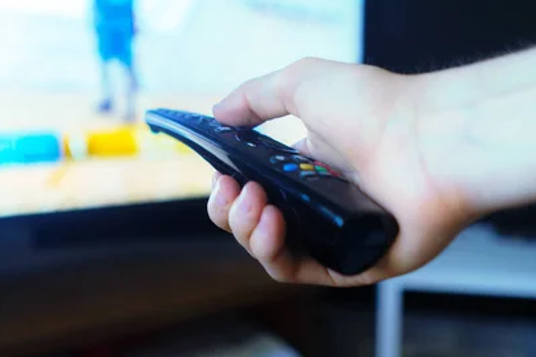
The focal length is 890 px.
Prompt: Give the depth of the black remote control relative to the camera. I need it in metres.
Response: From the lens, the black remote control is about 0.447 metres away.

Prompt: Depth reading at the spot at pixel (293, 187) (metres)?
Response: In camera coordinates, the spot at pixel (293, 187) has a depth of 0.446 metres.

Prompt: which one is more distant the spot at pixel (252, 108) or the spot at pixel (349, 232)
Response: Of the pair the spot at pixel (252, 108) and the spot at pixel (349, 232), the one farther out is the spot at pixel (252, 108).

